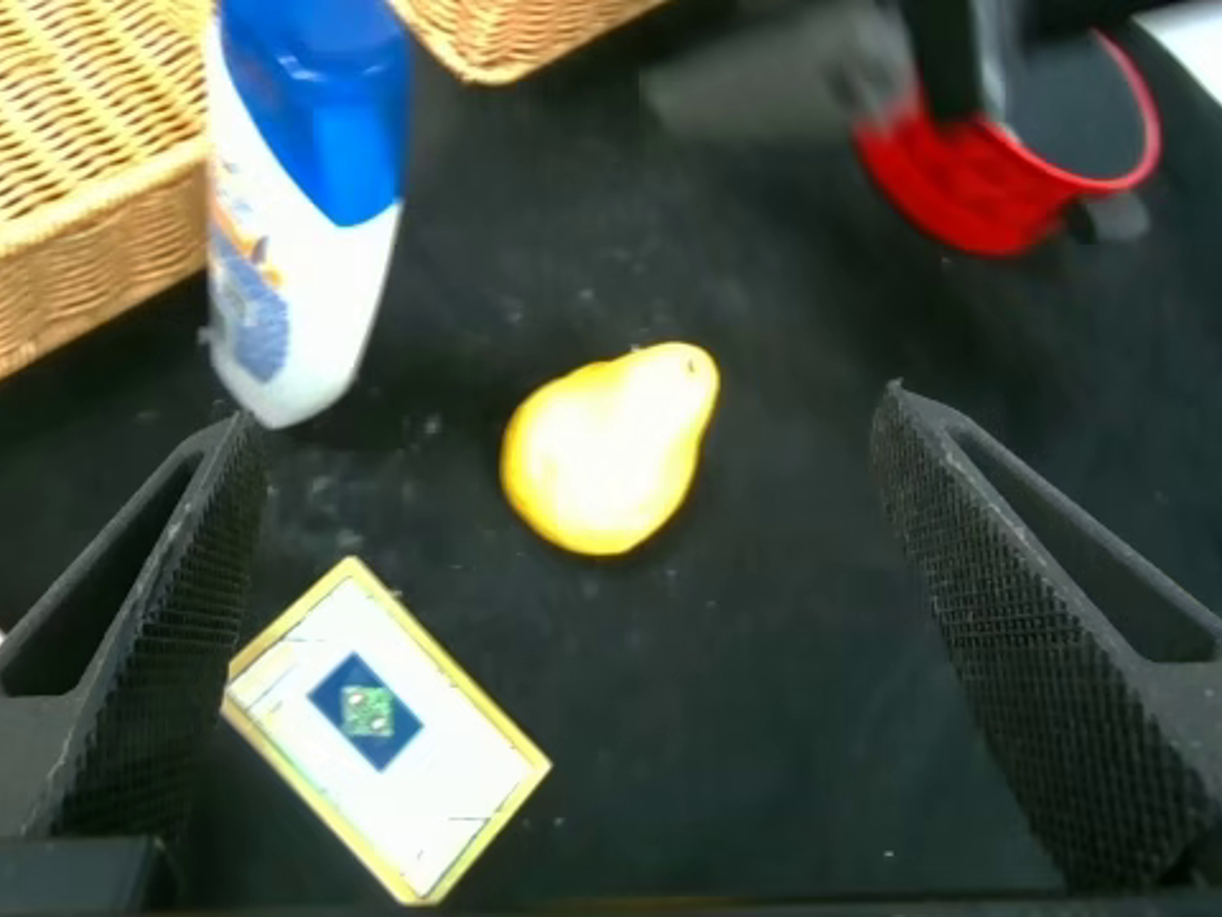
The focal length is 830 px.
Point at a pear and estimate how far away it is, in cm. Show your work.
Location: (604, 431)
Opposite edges: (573, 548), (628, 355)
Span in the image = sqrt((628 - 573)^2 + (548 - 355)^2) = 201 px
Real span ≈ 7.2 cm
Depth = focal length * real span / span in the image = 830 * 7.2 / 201 = 29.7 cm
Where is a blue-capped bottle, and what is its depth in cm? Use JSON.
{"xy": [304, 54], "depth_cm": 15.8}
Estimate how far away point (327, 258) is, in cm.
20.1
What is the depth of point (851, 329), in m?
0.408
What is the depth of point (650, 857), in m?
0.285
